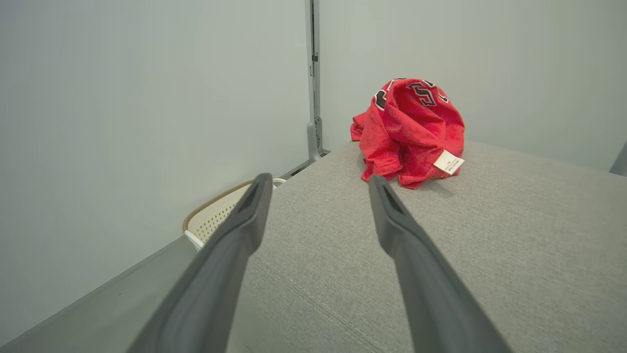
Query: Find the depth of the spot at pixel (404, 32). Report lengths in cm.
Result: 76 cm.
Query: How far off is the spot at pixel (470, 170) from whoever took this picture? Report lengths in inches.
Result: 15 in.
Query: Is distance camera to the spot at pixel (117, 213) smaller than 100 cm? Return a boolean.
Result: True
